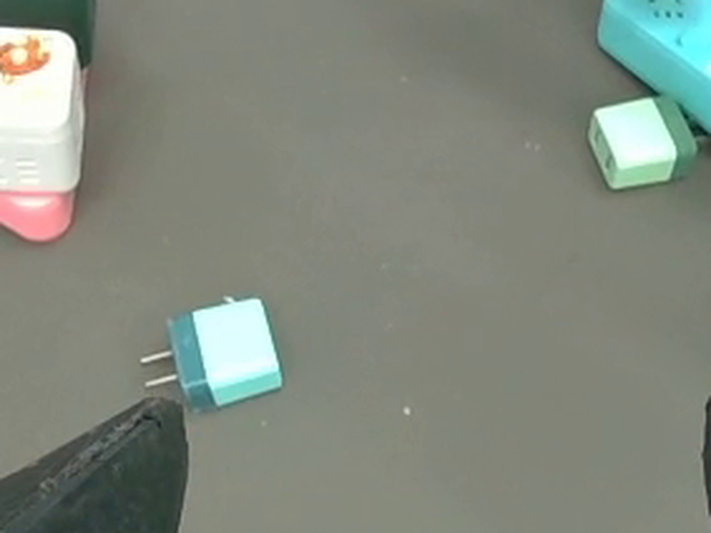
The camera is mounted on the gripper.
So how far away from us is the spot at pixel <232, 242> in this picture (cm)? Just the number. 51.3
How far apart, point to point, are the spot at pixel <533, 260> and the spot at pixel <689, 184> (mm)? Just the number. 98
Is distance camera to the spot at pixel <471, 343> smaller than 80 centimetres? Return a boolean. True
